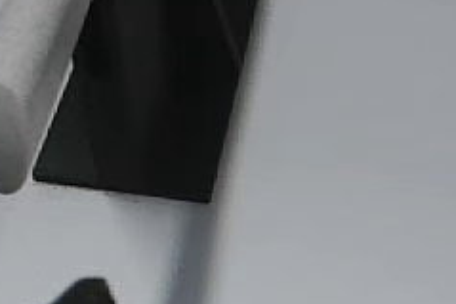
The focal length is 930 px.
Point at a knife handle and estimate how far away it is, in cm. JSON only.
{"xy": [42, 25], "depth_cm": 26.9}
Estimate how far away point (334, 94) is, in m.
0.456
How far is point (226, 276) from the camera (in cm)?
39.1
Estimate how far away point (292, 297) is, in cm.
38.8
